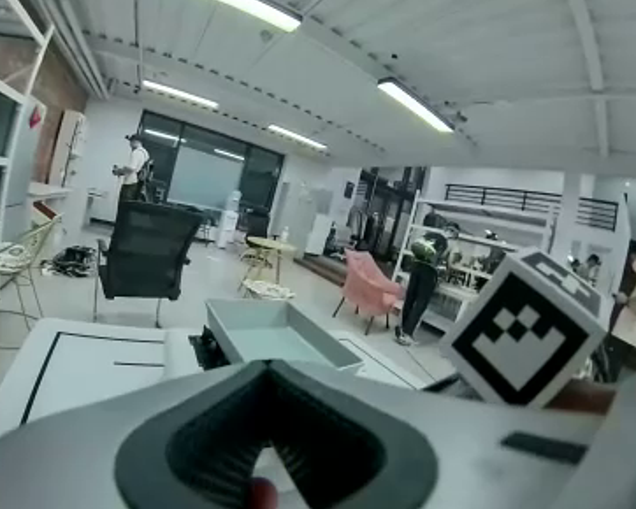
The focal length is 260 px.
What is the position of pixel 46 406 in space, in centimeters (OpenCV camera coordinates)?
(-32.0, 20.4, 19.9)

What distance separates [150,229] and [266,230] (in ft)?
12.644

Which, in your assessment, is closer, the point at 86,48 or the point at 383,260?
the point at 86,48

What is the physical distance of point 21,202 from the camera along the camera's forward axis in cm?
129.2

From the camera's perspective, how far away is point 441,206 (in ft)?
12.662

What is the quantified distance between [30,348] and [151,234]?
1160mm

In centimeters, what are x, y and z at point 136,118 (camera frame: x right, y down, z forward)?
(-330.0, -255.7, 378.4)

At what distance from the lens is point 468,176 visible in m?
5.711

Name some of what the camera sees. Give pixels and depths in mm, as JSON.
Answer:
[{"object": "pan", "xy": [283, 343], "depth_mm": 419}]

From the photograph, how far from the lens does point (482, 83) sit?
2.343 m

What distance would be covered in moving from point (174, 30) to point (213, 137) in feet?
7.576

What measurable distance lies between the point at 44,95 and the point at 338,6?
3729mm

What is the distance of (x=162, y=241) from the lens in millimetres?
1345

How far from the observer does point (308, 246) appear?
540.0cm

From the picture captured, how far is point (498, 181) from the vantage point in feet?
18.801

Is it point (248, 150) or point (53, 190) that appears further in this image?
point (248, 150)

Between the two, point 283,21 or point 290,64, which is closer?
point 283,21

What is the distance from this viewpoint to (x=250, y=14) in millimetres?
1925
